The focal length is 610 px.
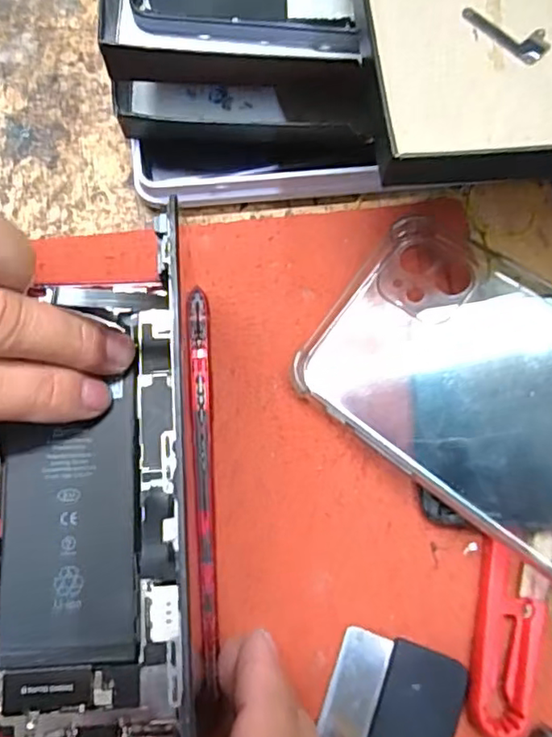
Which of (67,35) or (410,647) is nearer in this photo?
(410,647)

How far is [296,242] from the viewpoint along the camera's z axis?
22.9cm

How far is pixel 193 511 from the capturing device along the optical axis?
205 millimetres

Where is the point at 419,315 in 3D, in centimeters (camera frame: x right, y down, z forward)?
(5.0, -1.9, 21.7)

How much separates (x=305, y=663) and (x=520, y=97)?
0.188 m

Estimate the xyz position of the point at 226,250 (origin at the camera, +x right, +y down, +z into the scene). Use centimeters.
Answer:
(-1.8, -4.4, 22.7)

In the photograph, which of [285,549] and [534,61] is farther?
[285,549]

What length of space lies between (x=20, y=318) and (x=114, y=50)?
3.39 inches

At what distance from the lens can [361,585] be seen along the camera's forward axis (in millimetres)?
210

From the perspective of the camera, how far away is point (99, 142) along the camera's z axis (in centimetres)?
23.5

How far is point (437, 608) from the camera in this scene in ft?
0.689

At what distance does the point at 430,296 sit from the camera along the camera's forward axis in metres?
0.216

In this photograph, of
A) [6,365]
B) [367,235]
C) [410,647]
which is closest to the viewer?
[6,365]

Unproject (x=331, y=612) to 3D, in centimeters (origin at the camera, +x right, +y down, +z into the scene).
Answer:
(1.8, 8.0, 20.8)

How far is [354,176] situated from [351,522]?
0.124 meters

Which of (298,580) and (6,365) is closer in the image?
(6,365)

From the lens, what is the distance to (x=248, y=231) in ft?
0.749

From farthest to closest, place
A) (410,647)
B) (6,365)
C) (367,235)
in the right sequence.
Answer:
(367,235)
(410,647)
(6,365)

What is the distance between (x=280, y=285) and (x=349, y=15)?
0.094 meters

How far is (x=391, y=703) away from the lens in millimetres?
202

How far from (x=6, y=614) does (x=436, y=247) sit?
190 millimetres

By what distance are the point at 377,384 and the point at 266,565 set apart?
72 millimetres

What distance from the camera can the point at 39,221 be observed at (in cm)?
22.9
